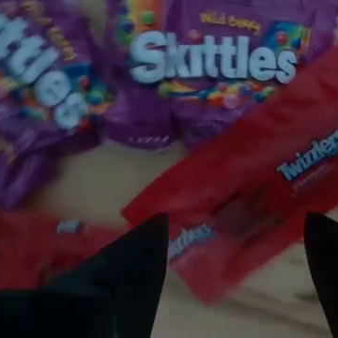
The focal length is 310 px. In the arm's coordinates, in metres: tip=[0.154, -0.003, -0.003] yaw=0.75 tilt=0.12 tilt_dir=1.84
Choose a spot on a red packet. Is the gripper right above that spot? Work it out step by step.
Red packet: pixel (293, 179)
Where the gripper would land: (229, 218)
Gap right in the image ~ 0.022 m
Gap up in the image ~ 0.015 m
Image right, in the arm's axes = (cos(yaw), sin(yaw)) = (cos(0.75), sin(0.75)) = (0.732, 0.682)
Image up, in the arm's axes = (-sin(yaw), cos(yaw)) = (-0.682, 0.732)
Move = gap right * image right + gap up * image up = 0.022 * (0.732, 0.682) + 0.015 * (-0.682, 0.732) = (0.006, 0.026) m
Target = tip + move = (0.154, -0.003) + (0.006, 0.026) = (0.160, 0.023) m
Distance to move = sqrt(0.006**2 + 0.026**2) = 0.027 m
Lined up (within 0.02 m)? 0.027 >= 0.02, so no
